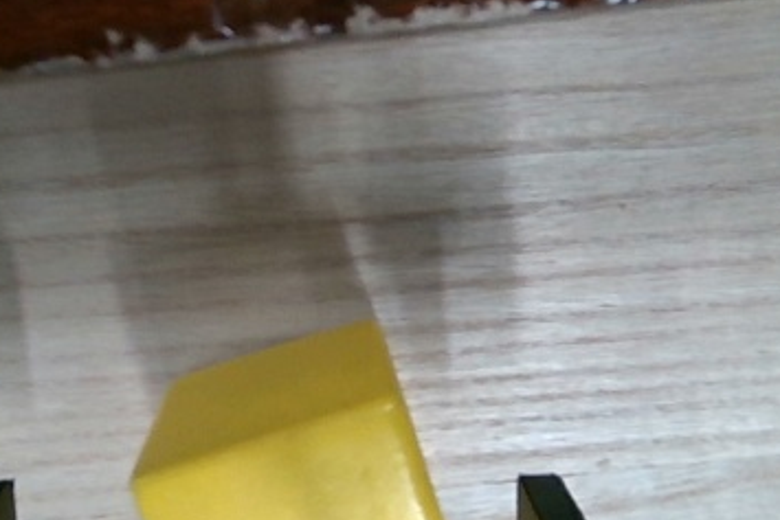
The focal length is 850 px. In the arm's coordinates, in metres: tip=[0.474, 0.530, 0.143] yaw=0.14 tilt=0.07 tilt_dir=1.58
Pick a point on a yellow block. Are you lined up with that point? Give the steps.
Yellow block: at (282, 485)
Spot straight below the gripper: (268, 492)
Offset right in the image ~ 0.003 m
Offset up in the image ~ 0.010 m
Image right, in the arm's axes = (cos(yaw), sin(yaw)) = (cos(0.14), sin(0.14)) = (0.990, 0.140)
Image up, in the arm's axes = (-sin(yaw), cos(yaw)) = (-0.140, 0.990)
Move = offset right * image right + offset up * image up = 0.003 * (0.990, 0.140) + 0.010 * (-0.140, 0.990) = (0.002, 0.010) m
Goal = tip + move = (0.474, 0.530) + (0.002, 0.010) = (0.476, 0.540) m
Length of the move = sqrt(0.002**2 + 0.010**2) = 0.010 m
Lined up (within 0.02 m)? 0.010 < 0.02, so yes
